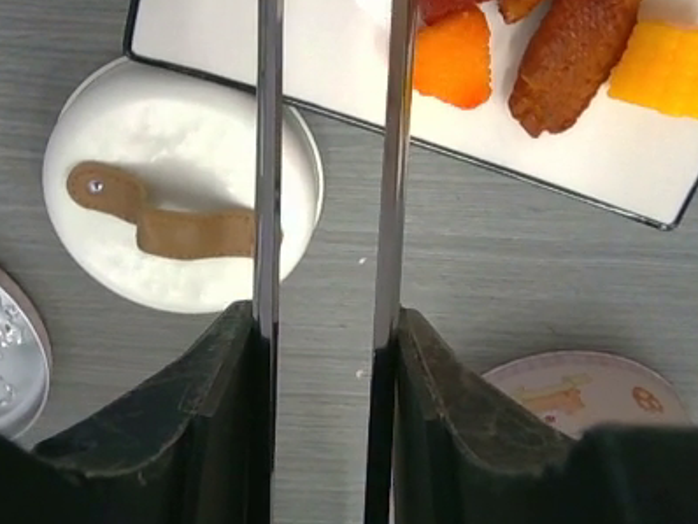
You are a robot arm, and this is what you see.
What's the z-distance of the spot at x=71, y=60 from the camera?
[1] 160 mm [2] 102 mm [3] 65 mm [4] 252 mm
[4] 252 mm
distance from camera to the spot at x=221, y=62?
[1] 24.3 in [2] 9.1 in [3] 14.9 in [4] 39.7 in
[2] 9.1 in
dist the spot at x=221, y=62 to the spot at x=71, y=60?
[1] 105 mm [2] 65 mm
[2] 65 mm
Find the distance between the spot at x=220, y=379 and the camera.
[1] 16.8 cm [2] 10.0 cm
[2] 10.0 cm
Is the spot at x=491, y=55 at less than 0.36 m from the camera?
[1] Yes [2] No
[1] Yes
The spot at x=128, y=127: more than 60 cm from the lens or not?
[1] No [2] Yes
[1] No
